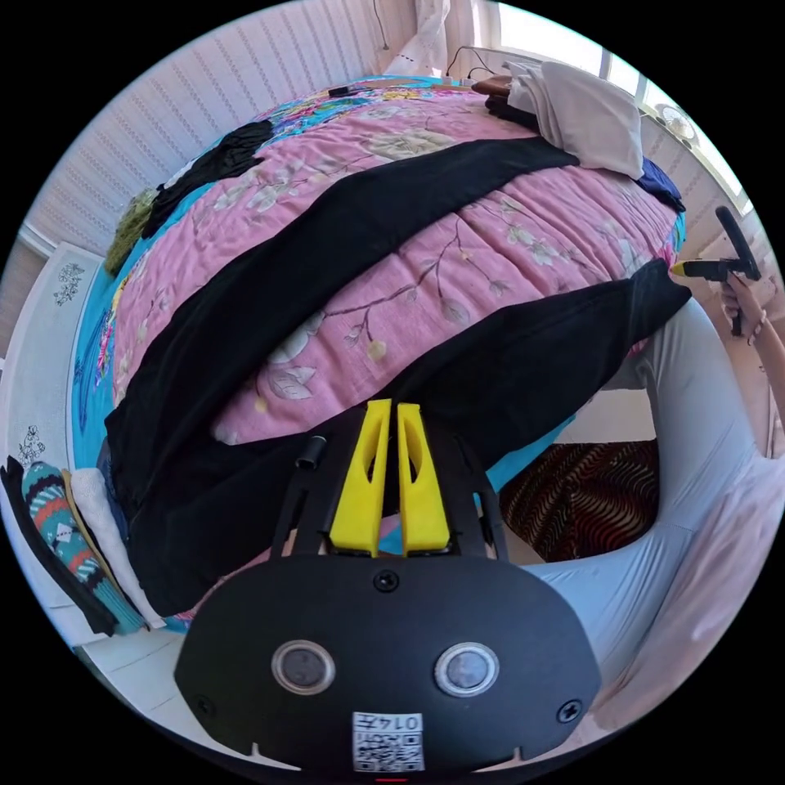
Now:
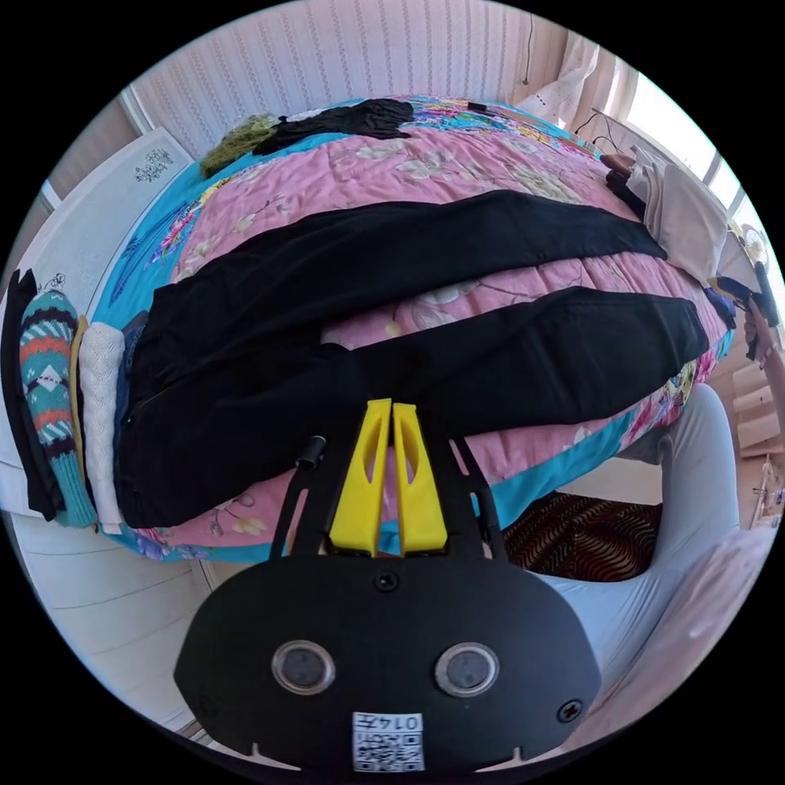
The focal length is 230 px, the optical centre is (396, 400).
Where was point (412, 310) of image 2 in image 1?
[268, 378]
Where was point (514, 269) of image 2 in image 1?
[365, 272]
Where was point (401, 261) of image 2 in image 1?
[241, 334]
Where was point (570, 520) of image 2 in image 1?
[564, 478]
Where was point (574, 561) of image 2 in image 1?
[574, 526]
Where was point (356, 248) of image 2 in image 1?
[202, 342]
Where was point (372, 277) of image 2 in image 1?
[222, 366]
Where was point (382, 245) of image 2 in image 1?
[221, 327]
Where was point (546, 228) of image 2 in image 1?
[401, 197]
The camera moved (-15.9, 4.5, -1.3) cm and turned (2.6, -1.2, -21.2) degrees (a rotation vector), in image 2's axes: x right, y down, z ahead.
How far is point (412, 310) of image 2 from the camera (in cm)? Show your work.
Same point in image 1: (268, 378)
Lens distortion: too large to triangulate
Estimated depth ≈ 28.5 cm
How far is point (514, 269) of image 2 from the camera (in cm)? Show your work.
Same point in image 1: (365, 272)
Lens distortion: too large to triangulate
Estimated depth ≈ 29.7 cm
